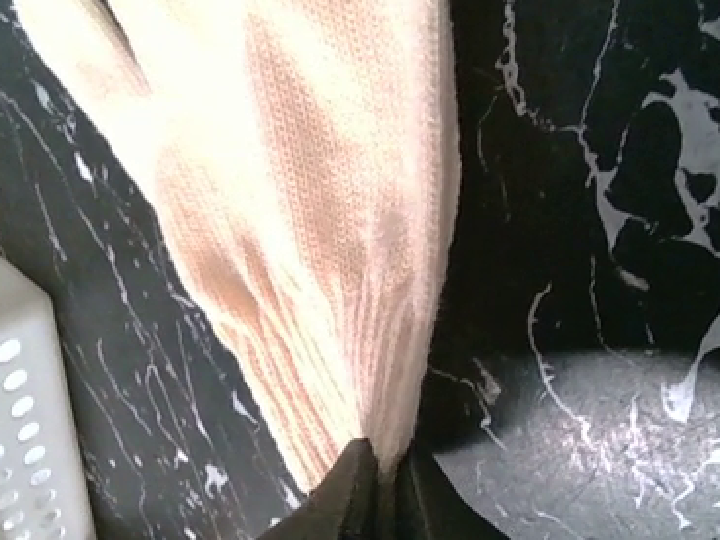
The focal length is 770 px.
Which is further off, the point at <151, 173> or the point at <672, 241>? point at <151, 173>
Could you estimate how much farther the point at <94, 96> is from the camera than the point at <413, 26>? (Unit: cm) 7.3
What's the 3D distance the point at <339, 132> to the point at <683, 216>? (Unit: cm) 6.2
Please give distance of the point at <94, 96> from the point at <672, 241>. (Unit: cm) 14.3
At what distance from the camera does the point at <42, 45> appear? (Unit: cm) 20.3
depth of the point at <339, 132>
(Unit: cm) 14.3
Report the depth value at the point at <683, 216>. (Unit: cm) 11.6
